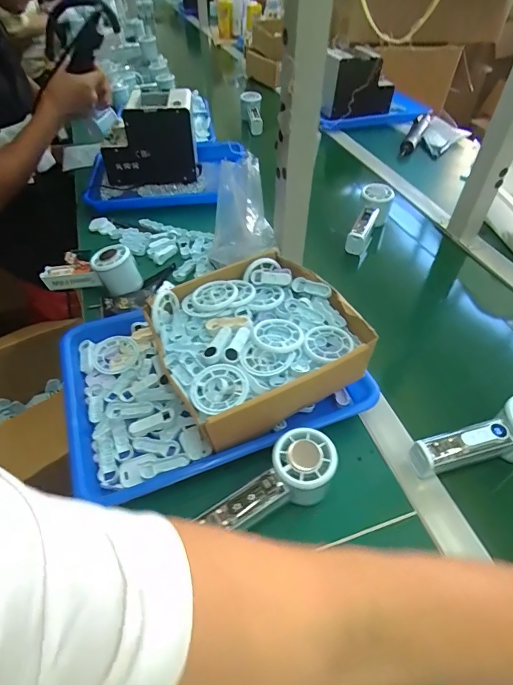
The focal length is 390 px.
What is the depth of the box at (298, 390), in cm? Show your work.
Opposite edges: (172, 387), (339, 292)
Real span: about 23.2 cm
Span in the image = sqrt((339 - 172)^2 + (387 - 292)^2) = 192 px
Distance from the camera = focal length * real span / span in the image = 390 * 23.2 / 192 = 47.1 cm
